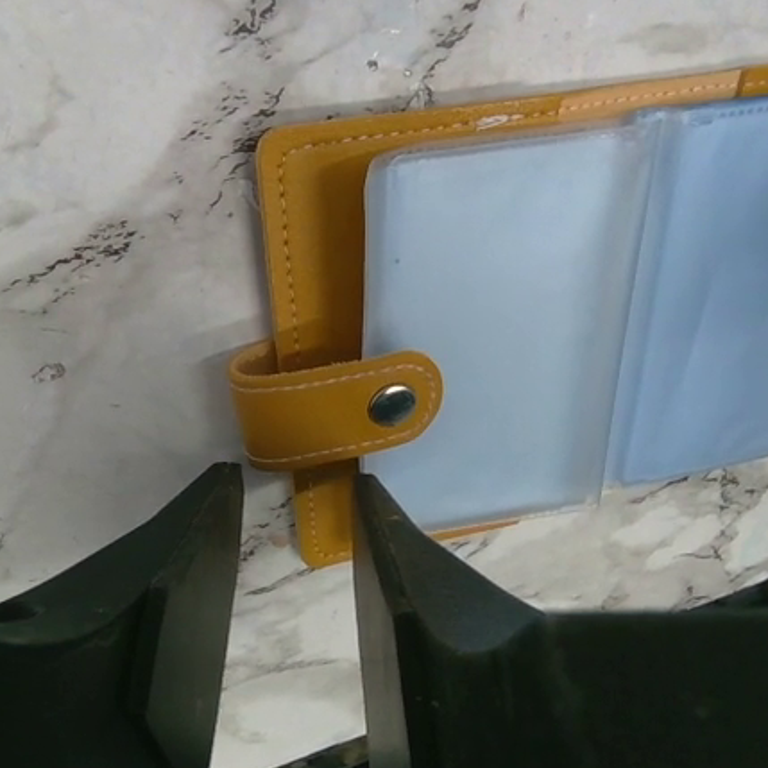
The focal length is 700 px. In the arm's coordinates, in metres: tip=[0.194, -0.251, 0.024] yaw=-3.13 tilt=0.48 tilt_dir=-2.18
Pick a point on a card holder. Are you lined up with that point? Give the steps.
Card holder: pixel (305, 385)
Going straight down, the gripper lands at: (280, 469)
Gap right in the picture ≈ 0.001 m
Gap up in the picture ≈ 0.028 m
Picture right, in the arm's axes = (cos(yaw), sin(yaw)) = (cos(-3.13), sin(-3.13)) = (-1.000, -0.012)
Picture up, in the arm's axes = (-sin(yaw), cos(yaw)) = (0.012, -1.000)
Move = gap right · picture right + gap up · picture up = 0.001 · (-1.000, -0.012) + 0.028 · (0.012, -1.000) = (-0.001, -0.028) m
Target = tip + move = (0.194, -0.251) + (-0.001, -0.028) = (0.193, -0.279) m
Length of the move = √((-0.001)² + (-0.028)²) = 0.028 m
Lined up (within 0.02 m)? 0.028 ≥ 0.02, so no
